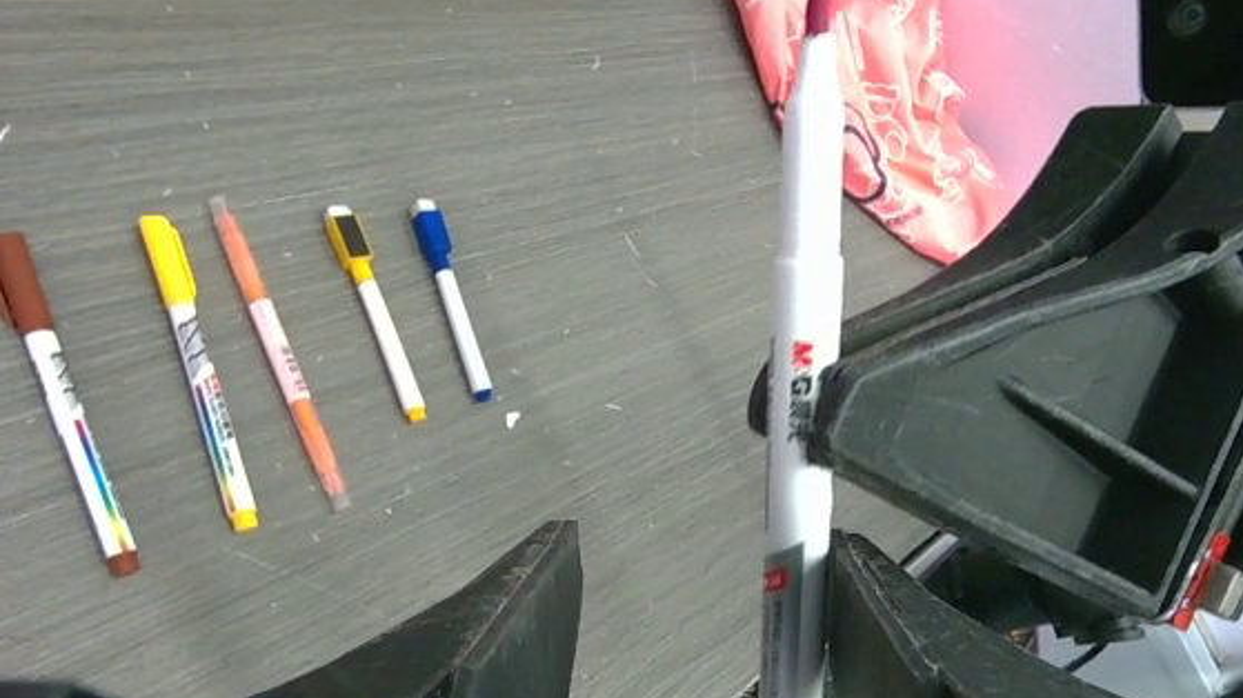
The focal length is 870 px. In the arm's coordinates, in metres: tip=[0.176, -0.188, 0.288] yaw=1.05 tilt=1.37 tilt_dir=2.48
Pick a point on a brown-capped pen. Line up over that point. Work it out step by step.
Brown-capped pen: at (23, 294)
Spot straight below the gripper: (699, 540)
Gap right in the image: about -0.132 m
Gap up in the image: about 0.142 m
Image right, in the arm's axes = (cos(yaw), sin(yaw)) = (cos(1.05), sin(1.05)) = (0.498, 0.867)
Image up, in the arm's axes = (-sin(yaw), cos(yaw)) = (-0.867, 0.498)
Move = gap right * image right + gap up * image up = -0.132 * (0.498, 0.867) + 0.142 * (-0.867, 0.498) = (-0.189, -0.044) m
New position = tip + move = (0.176, -0.188) + (-0.189, -0.044) = (-0.013, -0.232) m
Distance to move = sqrt((-0.189)^2 + (-0.044)^2) = 0.194 m
Already lined up (within 0.02 m)? 0.194 >= 0.02, so no
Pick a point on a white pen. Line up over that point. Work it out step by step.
White pen: at (428, 221)
Spot straight below the gripper: (699, 540)
Gap right in the image: about 0.010 m (measured in the arm's xy plane; from this camera angle, the point appears left of the landing spot)
Gap up in the image: about 0.246 m
Image right, in the arm's axes = (cos(yaw), sin(yaw)) = (cos(1.05), sin(1.05)) = (0.498, 0.867)
Image up, in the arm's axes = (-sin(yaw), cos(yaw)) = (-0.867, 0.498)
Move = gap right * image right + gap up * image up = 0.010 * (0.498, 0.867) + 0.246 * (-0.867, 0.498) = (-0.208, 0.131) m
New position = tip + move = (0.176, -0.188) + (-0.208, 0.131) = (-0.032, -0.057) m
Distance to move = sqrt((-0.208)^2 + 0.131^2) = 0.246 m
Already lined up (within 0.02 m)? 0.246 >= 0.02, so no
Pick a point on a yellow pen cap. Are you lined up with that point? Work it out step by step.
Yellow pen cap: at (161, 236)
Spot straight below the gripper: (699, 540)
Gap right in the image: about -0.097 m
Gap up in the image: about 0.187 m
Image right, in the arm's axes = (cos(yaw), sin(yaw)) = (cos(1.05), sin(1.05)) = (0.498, 0.867)
Image up, in the arm's axes = (-sin(yaw), cos(yaw)) = (-0.867, 0.498)
Move = gap right * image right + gap up * image up = -0.097 * (0.498, 0.867) + 0.187 * (-0.867, 0.498) = (-0.210, 0.009) m
New position = tip + move = (0.176, -0.188) + (-0.210, 0.009) = (-0.034, -0.179) m
Distance to move = sqrt((-0.210)^2 + 0.009^2) = 0.210 m
Lined up (within 0.02 m)? 0.210 >= 0.02, so no
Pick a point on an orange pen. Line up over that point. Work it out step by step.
Orange pen: at (234, 243)
Spot straight below the gripper: (699, 540)
Gap right in the image: about -0.070 m
Gap up in the image: about 0.198 m
Image right, in the arm's axes = (cos(yaw), sin(yaw)) = (cos(1.05), sin(1.05)) = (0.498, 0.867)
Image up, in the arm's axes = (-sin(yaw), cos(yaw)) = (-0.867, 0.498)
Move = gap right * image right + gap up * image up = -0.070 * (0.498, 0.867) + 0.198 * (-0.867, 0.498) = (-0.207, 0.038) m
New position = tip + move = (0.176, -0.188) + (-0.207, 0.038) = (-0.031, -0.150) m
Distance to move = sqrt((-0.207)^2 + 0.038^2) = 0.210 m
Already lined up (within 0.02 m)? 0.210 >= 0.02, so no
